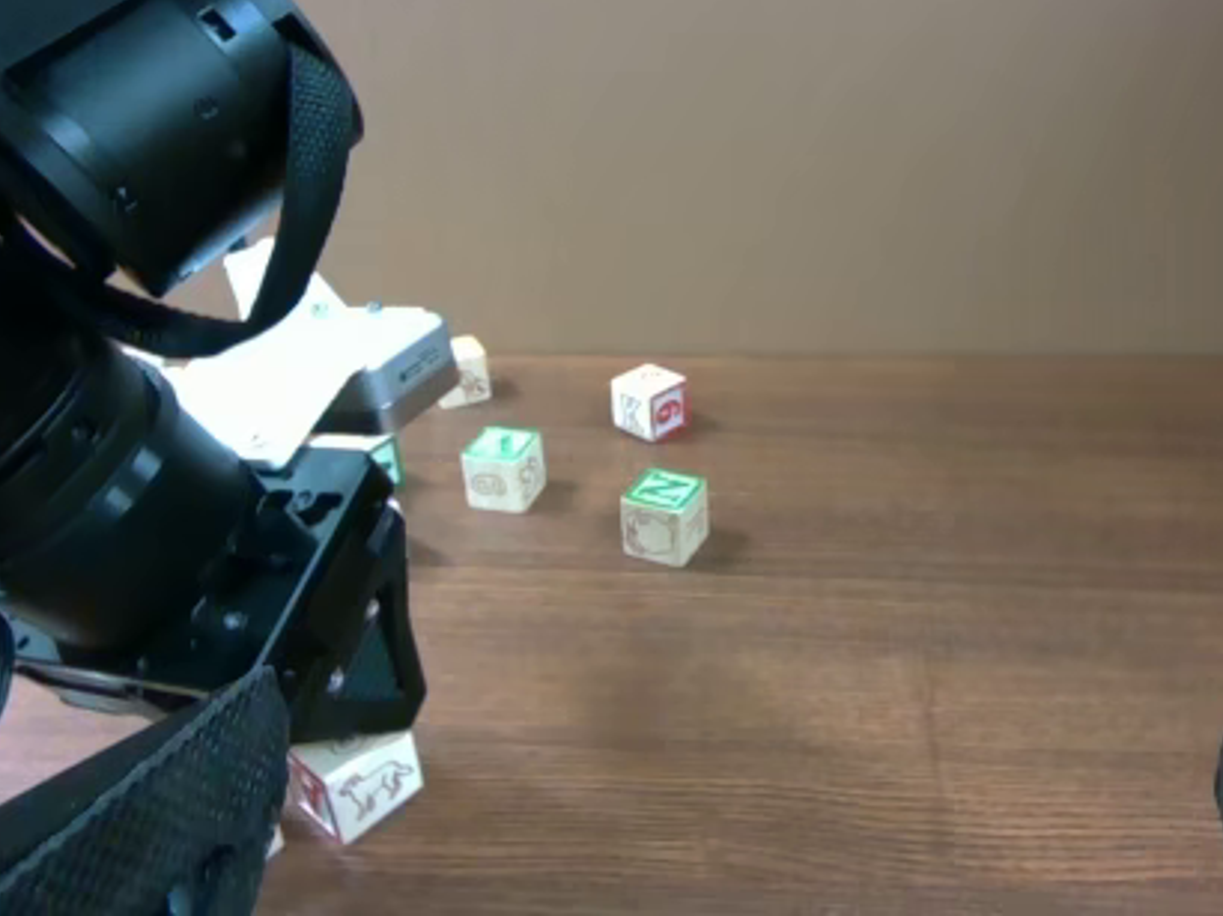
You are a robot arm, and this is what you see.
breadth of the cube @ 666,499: 3.8 centimetres
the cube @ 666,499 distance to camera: 42.4 centimetres
